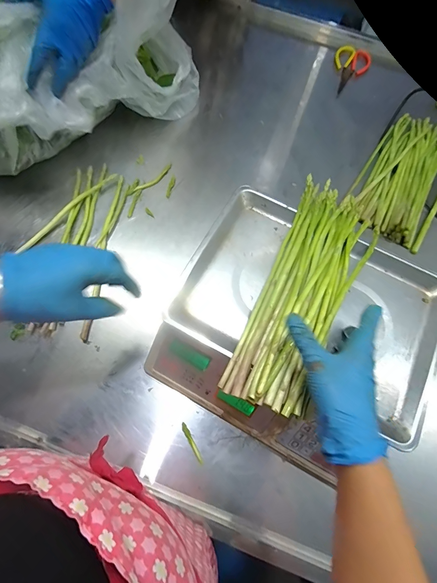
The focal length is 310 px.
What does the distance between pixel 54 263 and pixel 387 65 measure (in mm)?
898

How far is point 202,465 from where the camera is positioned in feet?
1.419

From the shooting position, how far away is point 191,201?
598mm

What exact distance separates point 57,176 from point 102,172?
0.089m

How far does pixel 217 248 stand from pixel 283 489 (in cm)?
34.6

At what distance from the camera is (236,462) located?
0.437 m

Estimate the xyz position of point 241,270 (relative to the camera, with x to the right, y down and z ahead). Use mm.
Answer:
(33, -30, 437)

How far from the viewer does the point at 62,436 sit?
1.413 ft

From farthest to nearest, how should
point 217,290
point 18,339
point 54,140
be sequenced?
1. point 54,140
2. point 18,339
3. point 217,290

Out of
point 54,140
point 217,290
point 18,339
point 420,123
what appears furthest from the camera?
point 420,123

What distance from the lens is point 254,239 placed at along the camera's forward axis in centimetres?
45.5

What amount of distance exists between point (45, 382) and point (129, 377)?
0.122 m

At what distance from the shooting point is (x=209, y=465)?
43.3 centimetres

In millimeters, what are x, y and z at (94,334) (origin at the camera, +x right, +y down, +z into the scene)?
(-195, 68, 487)

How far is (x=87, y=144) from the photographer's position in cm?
62.6

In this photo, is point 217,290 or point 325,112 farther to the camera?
point 325,112

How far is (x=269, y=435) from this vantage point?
1.407 ft

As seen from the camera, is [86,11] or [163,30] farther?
[163,30]

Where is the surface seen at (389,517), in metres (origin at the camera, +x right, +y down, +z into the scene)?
(0.126, 0.167, 0.228)

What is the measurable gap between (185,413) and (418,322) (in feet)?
1.153

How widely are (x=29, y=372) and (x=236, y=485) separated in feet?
1.125

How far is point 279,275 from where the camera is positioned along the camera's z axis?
40.0cm

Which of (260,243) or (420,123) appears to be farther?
(420,123)
